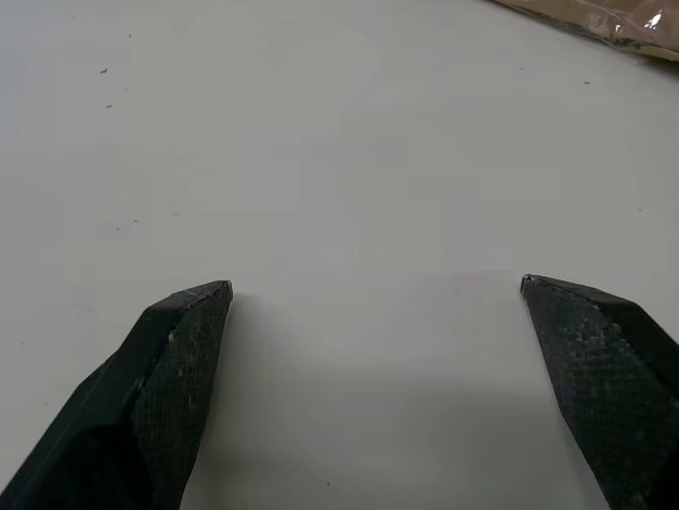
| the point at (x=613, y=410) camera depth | 7 cm |
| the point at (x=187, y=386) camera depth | 7 cm |
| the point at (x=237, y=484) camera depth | 8 cm |
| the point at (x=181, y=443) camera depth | 7 cm |
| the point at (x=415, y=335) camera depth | 10 cm |
